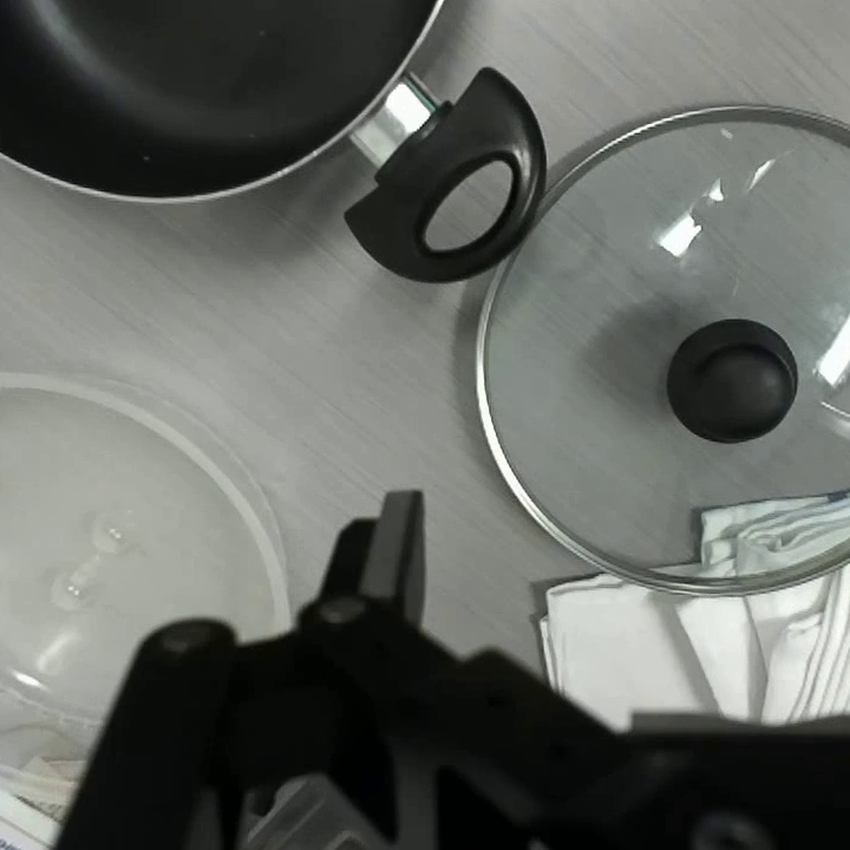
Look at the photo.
Confirm or deny: the round black knob is wider than 30 millimetres.
(A) No
(B) Yes
B
distance from camera to the pot at column 155, row 102?
(A) 125 millimetres
(B) 228 millimetres
(C) 417 millimetres
C
From where this photo was taken, how far away is the round black knob?
(A) 198 millimetres
(B) 101 millimetres
(C) 389 millimetres
(D) 51 millimetres
C
